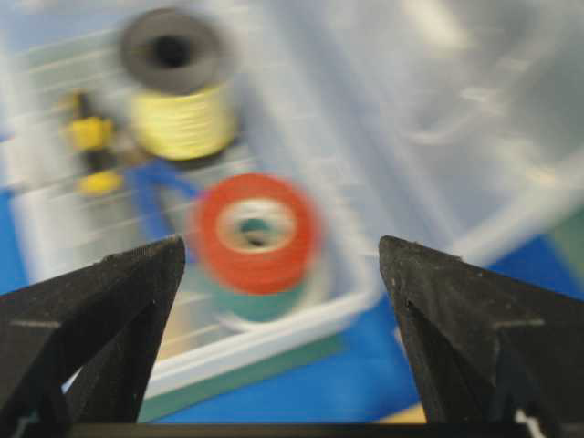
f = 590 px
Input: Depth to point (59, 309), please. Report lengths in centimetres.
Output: 9.7 centimetres
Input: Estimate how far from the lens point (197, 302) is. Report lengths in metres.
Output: 0.409 metres
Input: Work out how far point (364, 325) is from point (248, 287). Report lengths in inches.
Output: 4.2 inches
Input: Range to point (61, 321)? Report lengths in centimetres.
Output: 9.2 centimetres
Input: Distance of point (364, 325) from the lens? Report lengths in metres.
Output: 0.404 metres
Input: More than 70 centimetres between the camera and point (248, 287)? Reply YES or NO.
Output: NO
